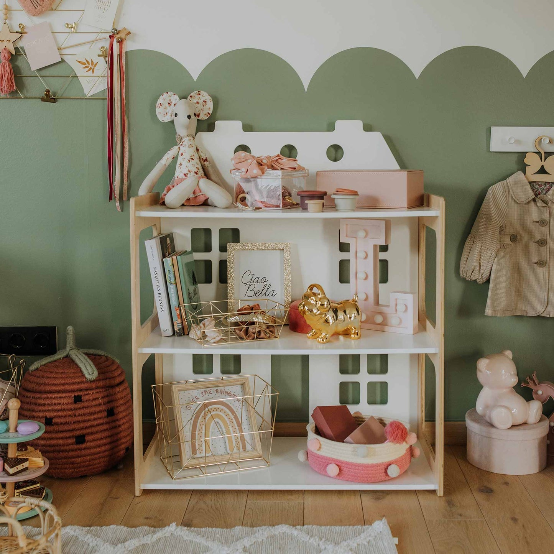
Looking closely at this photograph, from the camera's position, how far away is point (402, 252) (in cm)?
200

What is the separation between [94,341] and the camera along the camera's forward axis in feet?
6.88

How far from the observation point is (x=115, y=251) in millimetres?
2045

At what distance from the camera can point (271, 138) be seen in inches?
77.0

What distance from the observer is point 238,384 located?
1.96 metres

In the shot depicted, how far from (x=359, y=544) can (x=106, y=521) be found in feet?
2.16

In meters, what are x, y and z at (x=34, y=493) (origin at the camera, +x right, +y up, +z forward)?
(-0.65, -0.58, 1.68)

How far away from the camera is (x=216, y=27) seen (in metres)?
1.93

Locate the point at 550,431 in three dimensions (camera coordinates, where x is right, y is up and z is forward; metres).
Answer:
(0.89, -0.50, 2.03)

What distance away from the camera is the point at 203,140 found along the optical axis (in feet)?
6.42

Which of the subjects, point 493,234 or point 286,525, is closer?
point 286,525

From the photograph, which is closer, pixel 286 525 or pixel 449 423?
pixel 286 525

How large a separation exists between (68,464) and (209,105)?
1161mm

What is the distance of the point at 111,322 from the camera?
209cm

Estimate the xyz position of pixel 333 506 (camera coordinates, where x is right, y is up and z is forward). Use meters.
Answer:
(0.15, -0.63, 1.71)

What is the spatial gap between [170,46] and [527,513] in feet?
5.58

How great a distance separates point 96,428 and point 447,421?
1145 millimetres

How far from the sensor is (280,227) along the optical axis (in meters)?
2.00

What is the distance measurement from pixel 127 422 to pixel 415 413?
3.06 ft

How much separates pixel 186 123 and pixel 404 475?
1228mm
